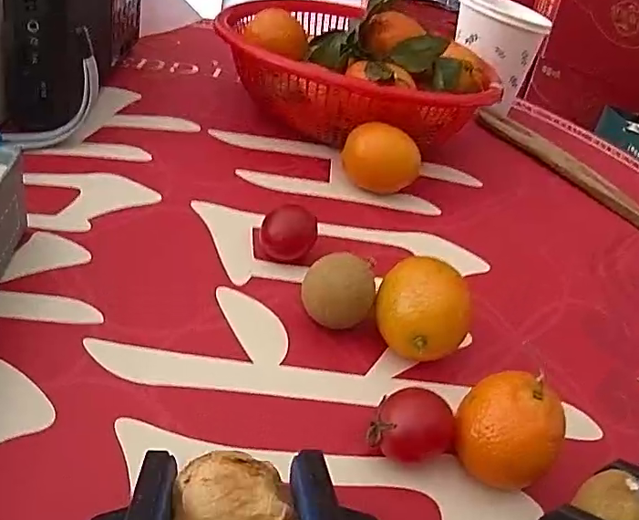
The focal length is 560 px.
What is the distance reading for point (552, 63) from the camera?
1274 mm

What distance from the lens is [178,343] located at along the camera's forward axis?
0.175m

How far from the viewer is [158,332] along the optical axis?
0.579 feet

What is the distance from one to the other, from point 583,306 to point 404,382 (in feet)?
0.377

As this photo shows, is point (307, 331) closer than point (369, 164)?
Yes

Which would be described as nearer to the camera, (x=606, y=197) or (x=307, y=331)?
(x=307, y=331)

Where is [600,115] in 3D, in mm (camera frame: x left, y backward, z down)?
(-761, -1339, -400)

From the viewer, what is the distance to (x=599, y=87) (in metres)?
1.289

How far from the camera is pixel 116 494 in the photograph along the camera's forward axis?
0.428ft

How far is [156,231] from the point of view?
0.709 feet

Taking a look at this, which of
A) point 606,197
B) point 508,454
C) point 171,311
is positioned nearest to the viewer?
point 508,454

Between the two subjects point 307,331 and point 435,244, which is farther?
point 435,244

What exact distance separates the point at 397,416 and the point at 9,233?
0.147 metres

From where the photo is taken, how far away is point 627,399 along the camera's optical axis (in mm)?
202

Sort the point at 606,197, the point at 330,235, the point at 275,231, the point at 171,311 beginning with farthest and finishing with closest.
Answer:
the point at 606,197, the point at 330,235, the point at 275,231, the point at 171,311

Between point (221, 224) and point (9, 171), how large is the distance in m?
0.088

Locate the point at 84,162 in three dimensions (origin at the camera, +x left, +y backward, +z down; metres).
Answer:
(0.109, -0.246, -0.048)

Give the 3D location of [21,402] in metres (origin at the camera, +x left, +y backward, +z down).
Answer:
(0.087, -0.144, 0.041)

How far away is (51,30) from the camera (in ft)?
0.727

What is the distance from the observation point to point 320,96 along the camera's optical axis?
263mm

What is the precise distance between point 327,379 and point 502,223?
14.9 cm

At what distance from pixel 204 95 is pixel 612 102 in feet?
4.412

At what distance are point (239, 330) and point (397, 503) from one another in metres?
0.077
